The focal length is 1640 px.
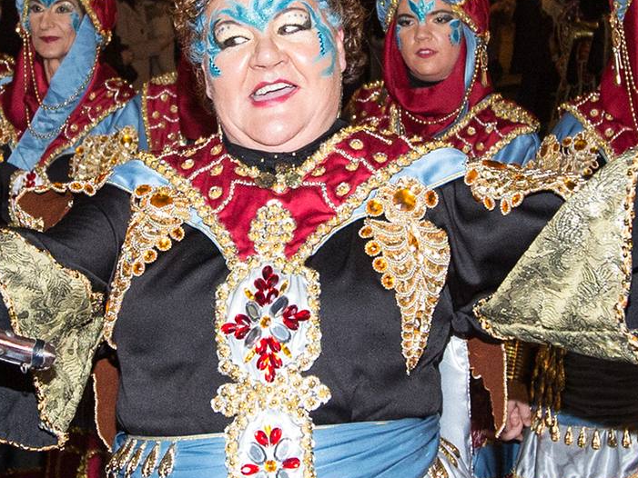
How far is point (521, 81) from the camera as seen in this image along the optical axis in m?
19.1

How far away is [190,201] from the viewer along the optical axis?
2863 millimetres

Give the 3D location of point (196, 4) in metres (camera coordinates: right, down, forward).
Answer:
(-0.22, -0.43, 2.97)

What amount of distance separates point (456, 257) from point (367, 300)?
0.18m

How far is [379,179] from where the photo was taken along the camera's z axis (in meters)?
2.84

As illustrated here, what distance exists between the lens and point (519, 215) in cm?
278

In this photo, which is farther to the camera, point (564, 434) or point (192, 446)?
point (564, 434)

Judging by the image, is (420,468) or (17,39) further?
(17,39)

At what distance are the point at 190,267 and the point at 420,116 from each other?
7.70 feet

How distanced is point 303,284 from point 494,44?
2359cm

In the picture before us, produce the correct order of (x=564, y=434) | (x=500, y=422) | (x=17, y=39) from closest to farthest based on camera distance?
(x=500, y=422) → (x=564, y=434) → (x=17, y=39)

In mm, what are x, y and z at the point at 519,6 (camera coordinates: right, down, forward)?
(2375, -2760, 19529)

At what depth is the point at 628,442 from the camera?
4.69 m

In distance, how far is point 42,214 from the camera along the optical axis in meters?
3.15

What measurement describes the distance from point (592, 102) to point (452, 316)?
209 cm

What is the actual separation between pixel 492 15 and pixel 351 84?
20.9 m

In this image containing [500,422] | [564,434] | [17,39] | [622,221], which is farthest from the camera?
[17,39]

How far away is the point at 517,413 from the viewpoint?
486cm

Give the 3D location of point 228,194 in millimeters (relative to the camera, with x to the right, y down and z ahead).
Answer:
(-158, -77, 2871)

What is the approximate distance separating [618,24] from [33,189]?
2291 mm

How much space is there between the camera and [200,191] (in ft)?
9.45

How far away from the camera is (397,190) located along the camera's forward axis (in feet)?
9.30
